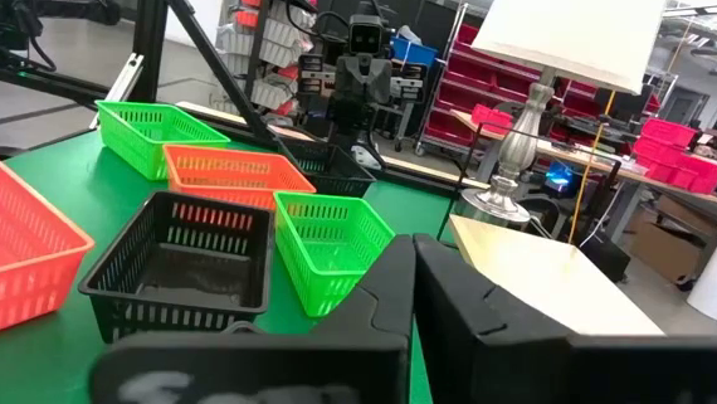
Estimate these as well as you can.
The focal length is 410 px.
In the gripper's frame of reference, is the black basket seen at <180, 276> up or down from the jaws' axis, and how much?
Nudge it 14.4 cm down.
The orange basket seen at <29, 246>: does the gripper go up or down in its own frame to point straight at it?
Shift down.
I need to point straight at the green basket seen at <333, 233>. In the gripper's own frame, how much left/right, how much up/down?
Shift 5.2 cm left and 16.8 cm down.
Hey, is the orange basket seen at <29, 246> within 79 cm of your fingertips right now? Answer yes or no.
yes
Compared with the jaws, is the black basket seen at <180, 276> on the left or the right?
My answer: left.
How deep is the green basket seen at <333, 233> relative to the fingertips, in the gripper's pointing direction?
32.6 cm in the pointing direction.
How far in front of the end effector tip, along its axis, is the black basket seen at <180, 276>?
Looks like 20.2 cm.
